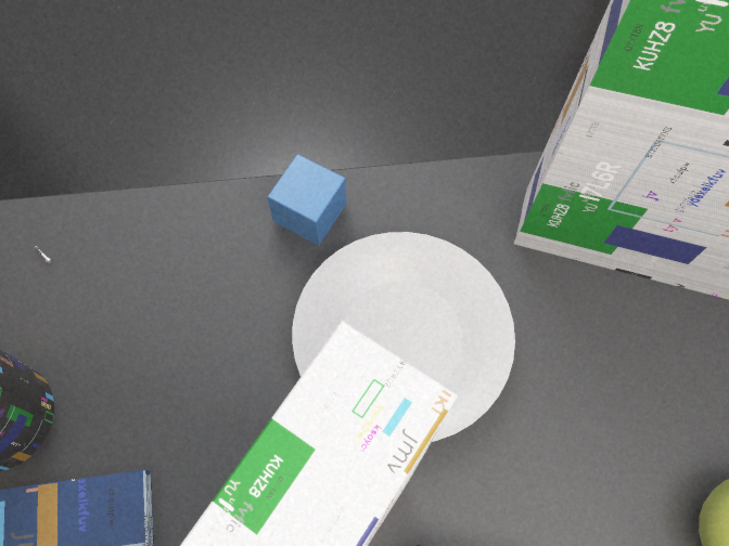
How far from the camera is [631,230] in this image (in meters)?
0.529

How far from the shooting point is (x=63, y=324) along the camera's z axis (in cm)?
57.2

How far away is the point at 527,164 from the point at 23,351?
44.0cm

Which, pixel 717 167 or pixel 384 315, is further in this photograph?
pixel 384 315

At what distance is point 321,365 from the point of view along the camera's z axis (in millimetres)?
268

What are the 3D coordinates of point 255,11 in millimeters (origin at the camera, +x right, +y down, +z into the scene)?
(-237, -568, 1577)

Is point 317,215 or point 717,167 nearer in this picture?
point 717,167

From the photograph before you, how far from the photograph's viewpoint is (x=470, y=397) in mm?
539

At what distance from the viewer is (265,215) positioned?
1.998 ft

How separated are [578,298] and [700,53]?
0.254m

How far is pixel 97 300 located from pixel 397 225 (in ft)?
0.826

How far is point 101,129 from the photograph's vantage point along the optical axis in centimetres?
146.4

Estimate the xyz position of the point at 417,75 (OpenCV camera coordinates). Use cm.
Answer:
(10.7, -40.7, 151.5)

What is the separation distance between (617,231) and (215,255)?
309 millimetres

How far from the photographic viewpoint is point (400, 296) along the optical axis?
579mm

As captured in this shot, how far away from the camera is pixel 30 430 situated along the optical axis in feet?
1.663
